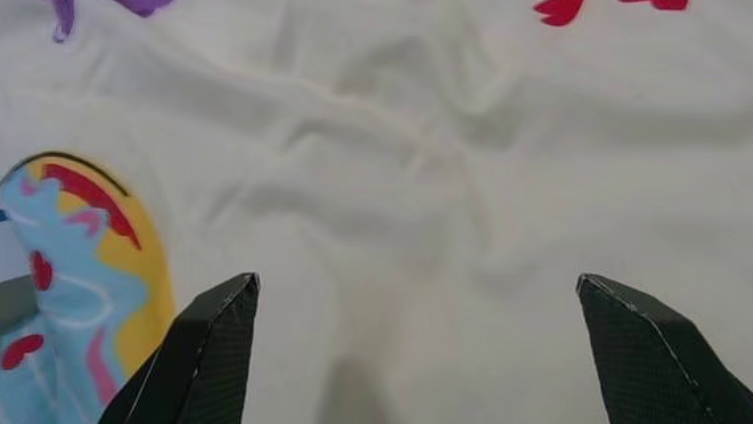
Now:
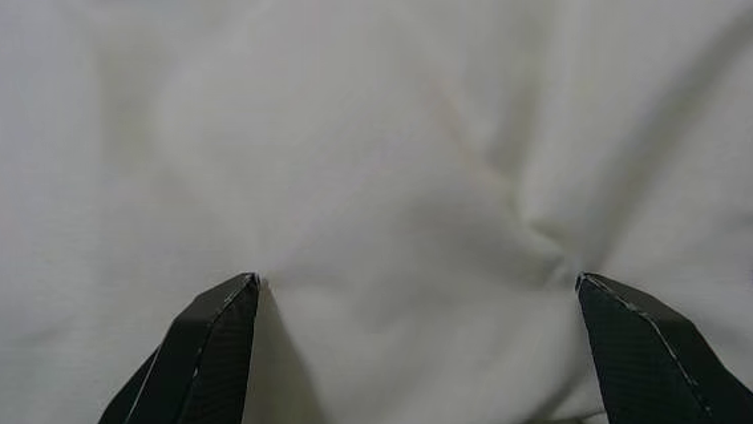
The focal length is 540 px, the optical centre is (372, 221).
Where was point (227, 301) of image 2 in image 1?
on the gripper
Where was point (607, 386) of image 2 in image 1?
on the gripper
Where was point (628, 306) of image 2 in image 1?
on the gripper
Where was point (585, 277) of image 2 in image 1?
on the gripper
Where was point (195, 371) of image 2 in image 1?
on the gripper
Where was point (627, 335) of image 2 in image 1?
on the gripper
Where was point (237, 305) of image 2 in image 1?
on the gripper
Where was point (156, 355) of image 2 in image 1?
on the gripper
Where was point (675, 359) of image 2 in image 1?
on the gripper
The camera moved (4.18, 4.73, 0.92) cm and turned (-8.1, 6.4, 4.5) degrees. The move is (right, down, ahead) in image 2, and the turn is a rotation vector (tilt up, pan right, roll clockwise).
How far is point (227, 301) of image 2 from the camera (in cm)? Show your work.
In image 1: it moves with the camera, so can't triangulate
Depth by eye ≈ 9.0 cm
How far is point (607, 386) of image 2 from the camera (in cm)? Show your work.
In image 1: it moves with the camera, so can't triangulate
Depth by eye ≈ 9.4 cm
